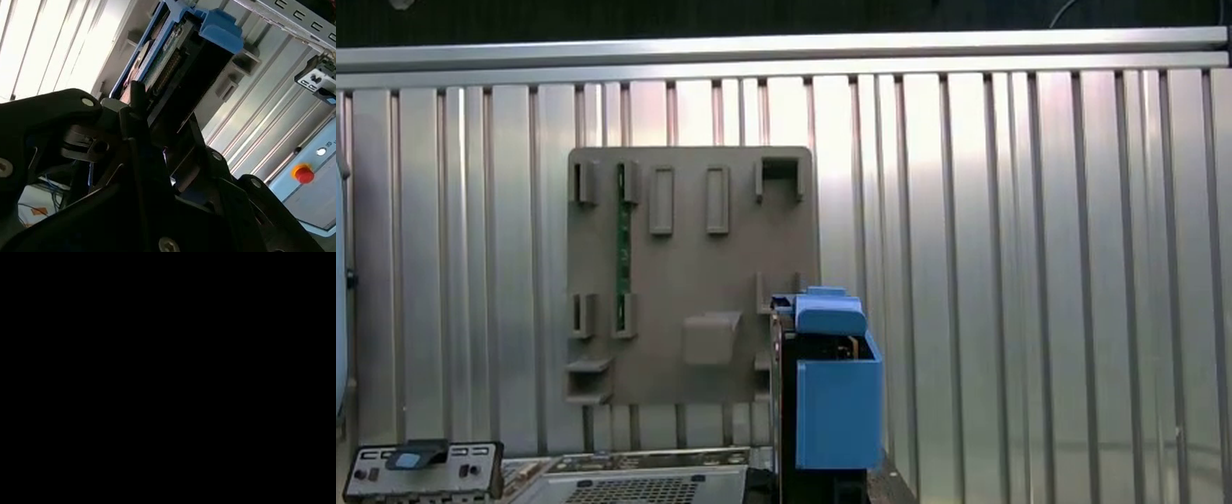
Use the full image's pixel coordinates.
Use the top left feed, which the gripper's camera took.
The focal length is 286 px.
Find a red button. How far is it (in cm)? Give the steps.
Location: (301, 172)
Endpoints: (302, 163), (302, 184)
Size in the image = 184 - 163 = 21 px
Real size ≈ 3.6 cm
Distance = focal length · real size / size in the image = 286 · 3.6 / 21 = 49.0 cm
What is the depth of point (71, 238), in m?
0.065
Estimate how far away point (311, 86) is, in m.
0.347
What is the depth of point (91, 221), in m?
0.071
